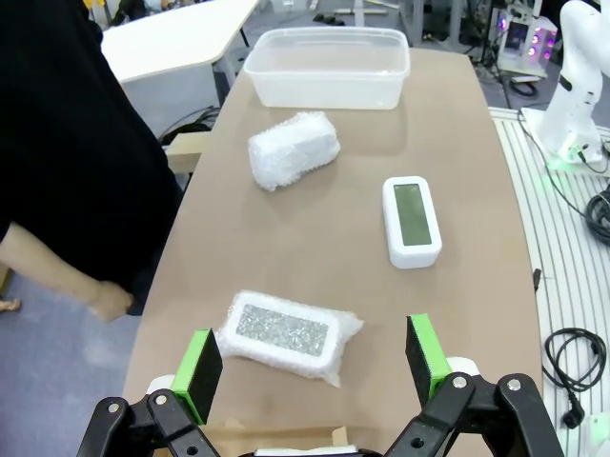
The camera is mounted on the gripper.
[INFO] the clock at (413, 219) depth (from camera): 48.1cm
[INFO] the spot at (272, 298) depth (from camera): 43.1cm
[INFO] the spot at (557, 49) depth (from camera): 215.3cm
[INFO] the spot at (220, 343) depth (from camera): 40.5cm
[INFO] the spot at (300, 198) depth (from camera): 57.7cm
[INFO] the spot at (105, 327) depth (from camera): 148.3cm
